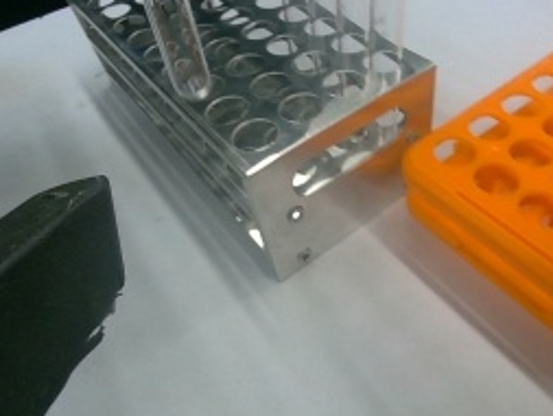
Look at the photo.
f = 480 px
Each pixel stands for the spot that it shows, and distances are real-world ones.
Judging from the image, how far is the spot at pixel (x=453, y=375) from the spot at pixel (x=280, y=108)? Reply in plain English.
It comes to 13.1 cm.
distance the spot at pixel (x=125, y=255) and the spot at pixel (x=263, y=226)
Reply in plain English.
Somewhere around 9.7 cm.
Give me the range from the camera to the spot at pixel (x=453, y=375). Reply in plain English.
18.7 cm, roughly.
